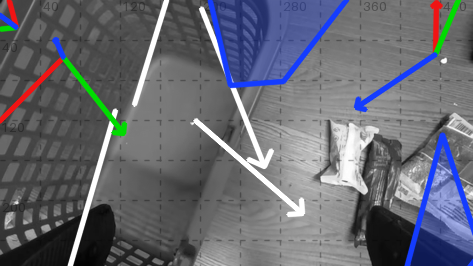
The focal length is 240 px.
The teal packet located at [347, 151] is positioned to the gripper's right.
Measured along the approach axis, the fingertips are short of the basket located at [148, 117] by 0.369 m.
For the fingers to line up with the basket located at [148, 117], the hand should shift 0.177 m to the left.
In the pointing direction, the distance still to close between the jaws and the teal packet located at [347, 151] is 0.282 m.
